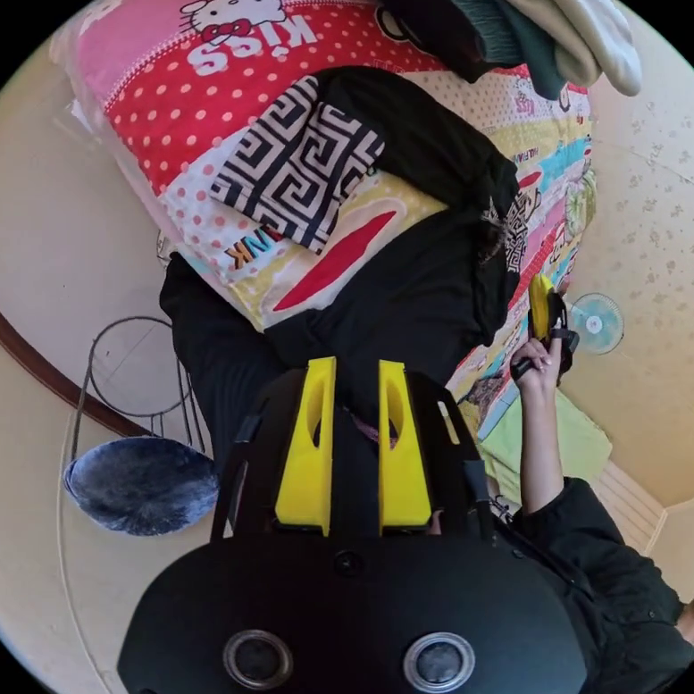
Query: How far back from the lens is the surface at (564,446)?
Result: 1.585 metres
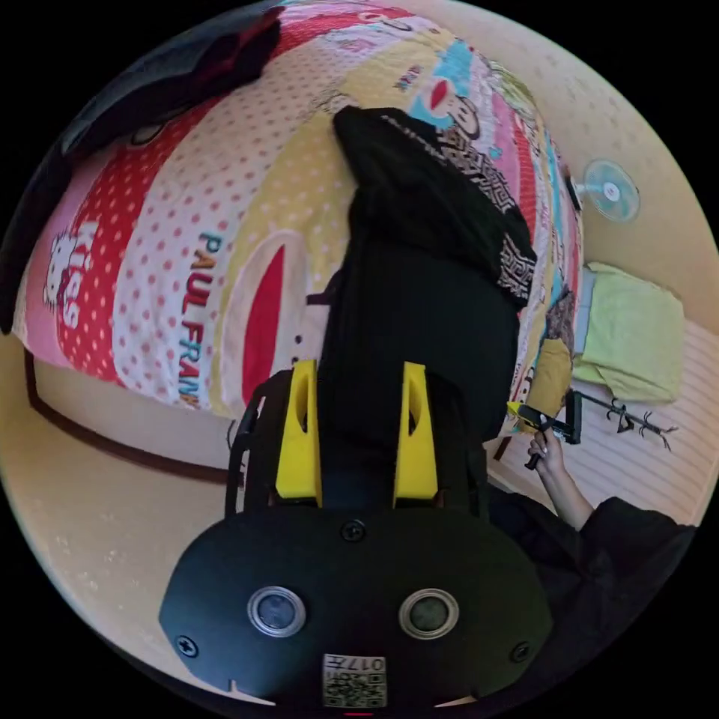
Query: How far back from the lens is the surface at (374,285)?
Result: 0.207 metres
